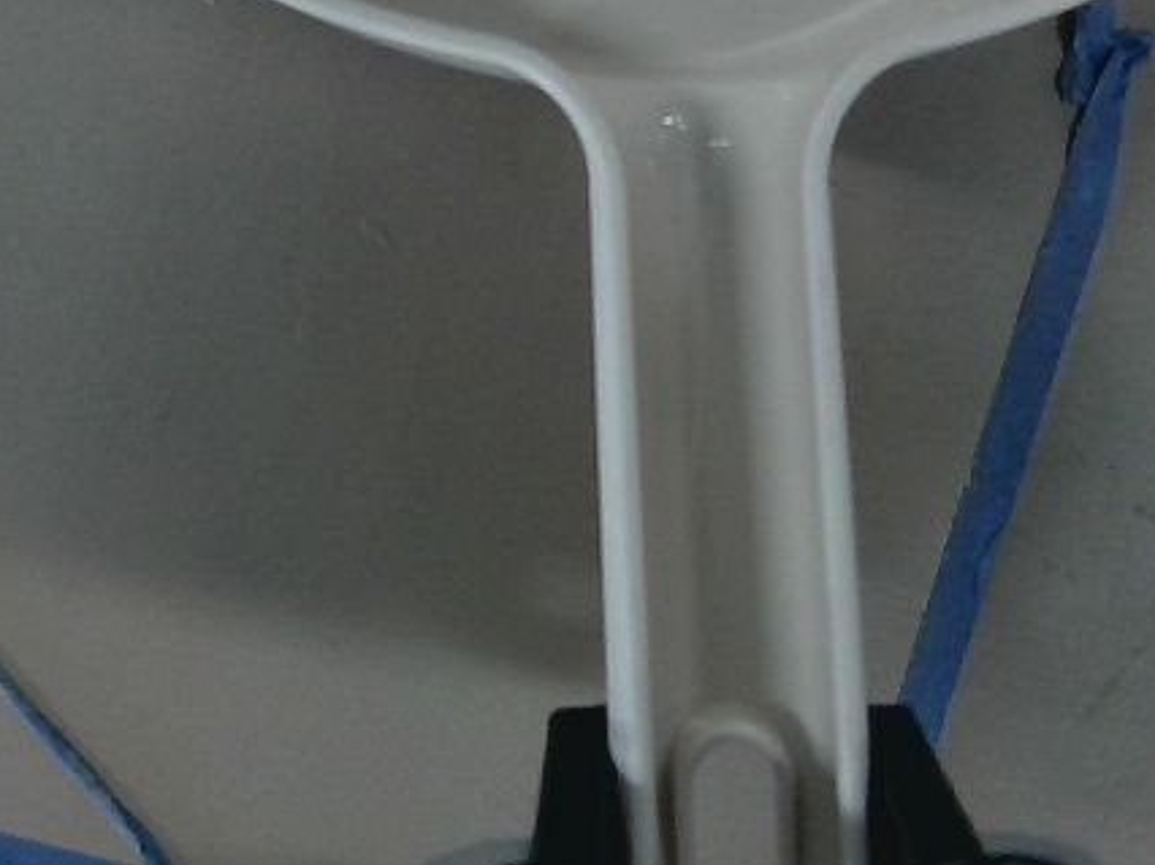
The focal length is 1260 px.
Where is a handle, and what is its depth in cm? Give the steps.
Pixel: (738, 703)
Edges: (604, 540), (851, 531)
Apparent span = √((851 - 604)² + (540 - 531)²) = 247 px
Real span ≈ 2.9 cm
Depth = focal length × real span / apparent span = 1260 × 2.9 / 247 = 14.8 cm
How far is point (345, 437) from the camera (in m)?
0.236
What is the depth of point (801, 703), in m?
0.145
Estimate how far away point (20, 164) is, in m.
0.231
